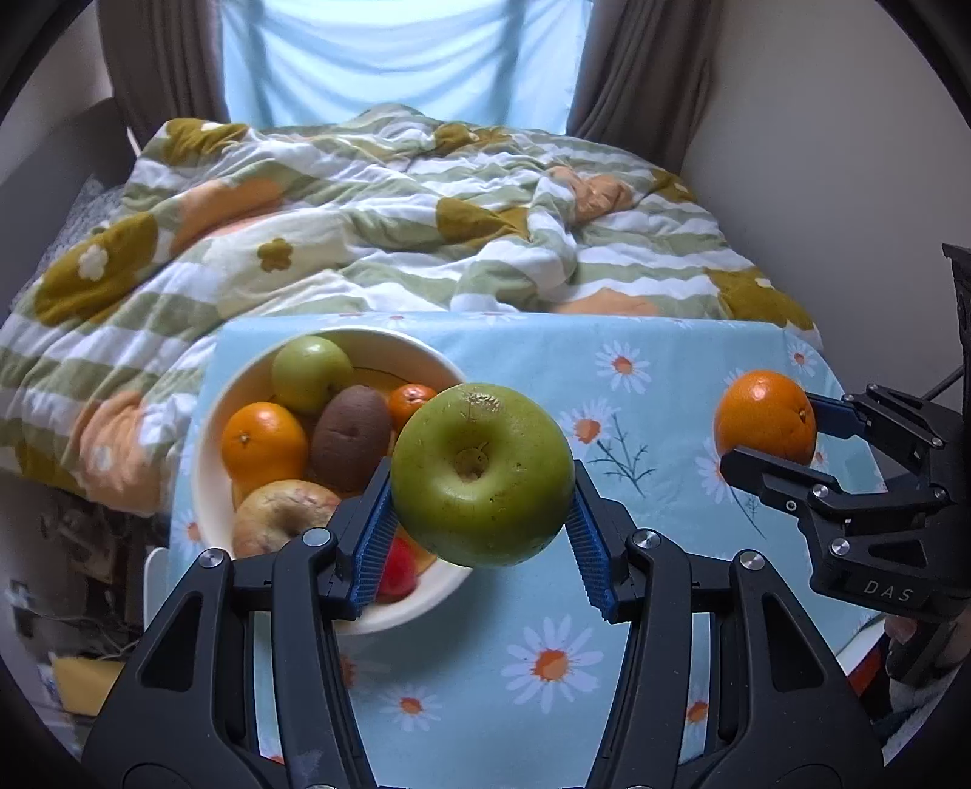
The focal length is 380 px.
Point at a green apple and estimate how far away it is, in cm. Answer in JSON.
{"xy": [480, 464], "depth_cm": 8.8}
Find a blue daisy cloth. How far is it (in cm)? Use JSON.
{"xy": [497, 689], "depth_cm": 16.3}
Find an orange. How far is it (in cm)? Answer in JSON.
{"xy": [264, 445], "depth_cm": 18.1}
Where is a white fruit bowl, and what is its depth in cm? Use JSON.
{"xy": [375, 352], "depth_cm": 26.0}
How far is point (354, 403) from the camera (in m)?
0.208
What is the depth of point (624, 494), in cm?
24.5
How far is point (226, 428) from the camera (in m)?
0.184
